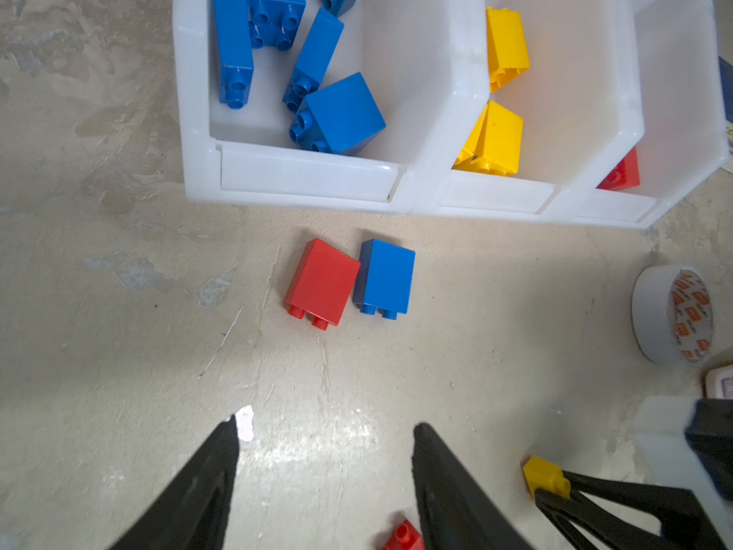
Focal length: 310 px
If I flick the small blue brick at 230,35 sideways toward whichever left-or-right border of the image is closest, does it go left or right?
left
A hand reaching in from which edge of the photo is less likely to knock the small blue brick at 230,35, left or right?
right
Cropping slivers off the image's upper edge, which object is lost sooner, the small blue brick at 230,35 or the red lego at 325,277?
the small blue brick
